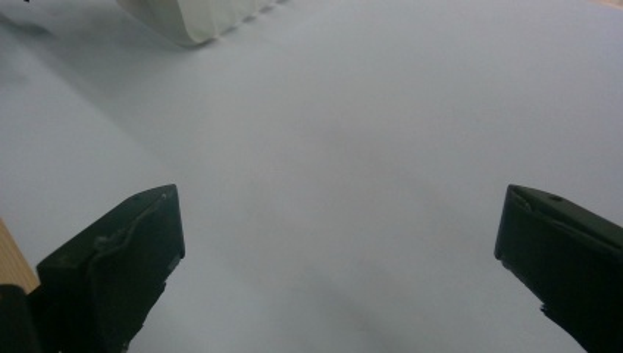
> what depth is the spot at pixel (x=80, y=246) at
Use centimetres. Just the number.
6
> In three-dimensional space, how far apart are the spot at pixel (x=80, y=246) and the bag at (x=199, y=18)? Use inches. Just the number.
10
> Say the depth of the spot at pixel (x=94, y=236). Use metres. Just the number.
0.06
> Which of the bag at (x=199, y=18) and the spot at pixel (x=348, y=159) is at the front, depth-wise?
spot at pixel (x=348, y=159)
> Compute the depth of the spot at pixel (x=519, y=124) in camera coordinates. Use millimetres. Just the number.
234
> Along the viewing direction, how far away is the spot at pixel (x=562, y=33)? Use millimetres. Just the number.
300
